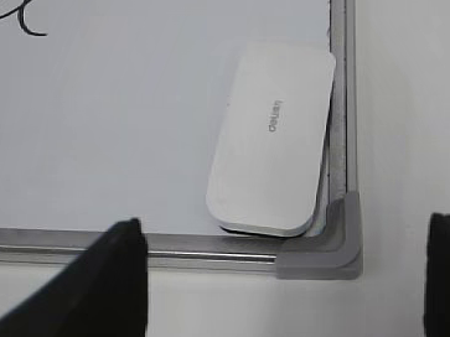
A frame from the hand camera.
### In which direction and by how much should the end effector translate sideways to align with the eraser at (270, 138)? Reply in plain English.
Compared with the fingertips, the eraser at (270, 138) sits off to the side by 0.3 centimeters to the left.

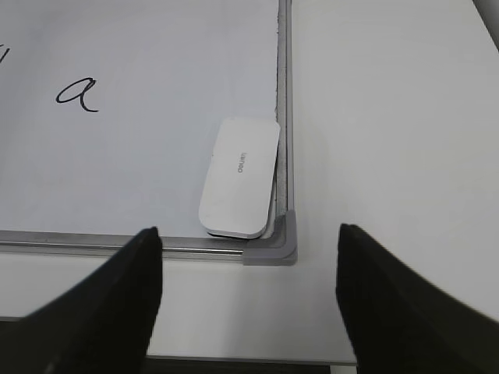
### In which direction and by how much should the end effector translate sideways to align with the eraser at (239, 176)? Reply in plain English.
Compared with the fingertips, the eraser at (239, 176) sits off to the side by 0.3 centimeters to the left.

